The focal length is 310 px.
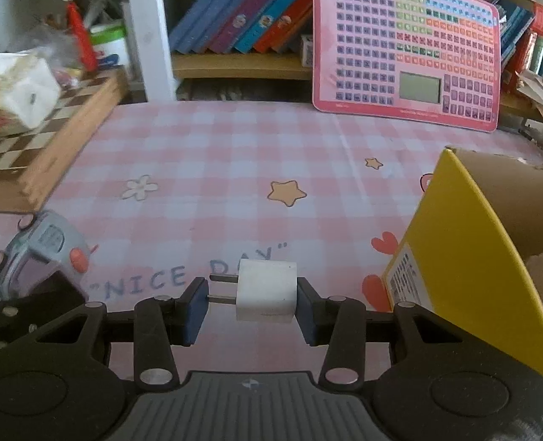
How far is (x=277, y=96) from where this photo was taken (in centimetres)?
44.4

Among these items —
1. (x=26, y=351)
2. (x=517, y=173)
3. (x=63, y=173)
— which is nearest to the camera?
(x=26, y=351)

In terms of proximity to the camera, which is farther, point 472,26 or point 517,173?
point 472,26

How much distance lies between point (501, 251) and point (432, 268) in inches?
2.31

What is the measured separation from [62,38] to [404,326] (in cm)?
55.5

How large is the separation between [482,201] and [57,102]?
0.456m

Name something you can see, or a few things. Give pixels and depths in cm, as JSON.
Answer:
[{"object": "white plug adapter", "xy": [267, 289], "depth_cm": 13.2}, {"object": "yellow cardboard box", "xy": [465, 262], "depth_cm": 13.1}]

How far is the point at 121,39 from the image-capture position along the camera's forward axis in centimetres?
40.8

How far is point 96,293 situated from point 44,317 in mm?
104

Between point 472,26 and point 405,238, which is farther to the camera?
point 472,26

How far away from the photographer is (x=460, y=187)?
5.30 inches

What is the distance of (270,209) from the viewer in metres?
0.277

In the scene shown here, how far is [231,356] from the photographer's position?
0.616 ft

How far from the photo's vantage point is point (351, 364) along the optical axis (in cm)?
6.3

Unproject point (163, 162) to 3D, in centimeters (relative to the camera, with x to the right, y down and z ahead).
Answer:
(-11.5, -6.1, 31.9)

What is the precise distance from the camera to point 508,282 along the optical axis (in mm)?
100

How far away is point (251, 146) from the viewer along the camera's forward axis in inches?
13.44

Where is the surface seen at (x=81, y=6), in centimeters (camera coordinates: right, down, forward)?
(-32.6, -37.7, 38.5)
